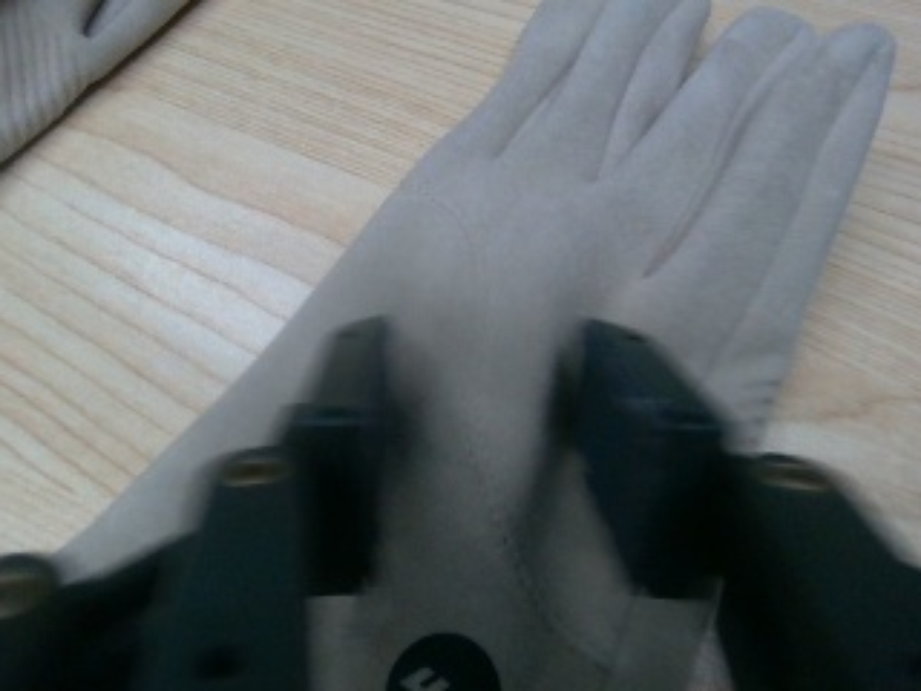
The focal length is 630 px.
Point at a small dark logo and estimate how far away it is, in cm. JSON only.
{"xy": [441, 663], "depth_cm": 7.7}
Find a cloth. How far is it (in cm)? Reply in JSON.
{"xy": [628, 197], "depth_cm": 11.8}
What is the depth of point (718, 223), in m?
0.111
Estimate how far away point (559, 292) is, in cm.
10.4
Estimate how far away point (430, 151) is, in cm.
14.5
